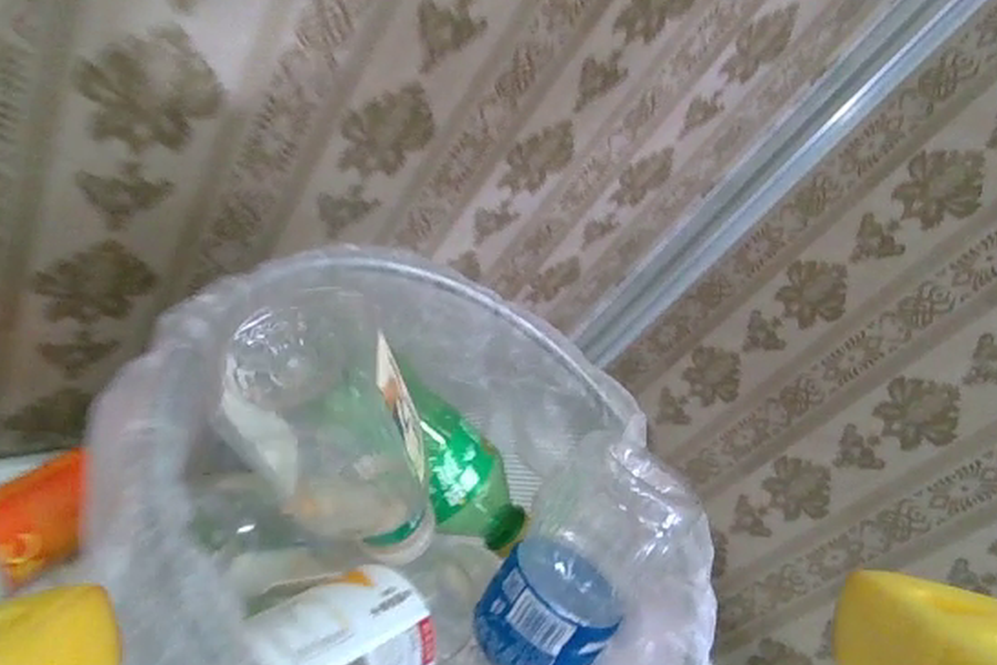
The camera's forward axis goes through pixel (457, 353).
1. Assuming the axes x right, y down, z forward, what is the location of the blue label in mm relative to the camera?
(40, 136, 331)
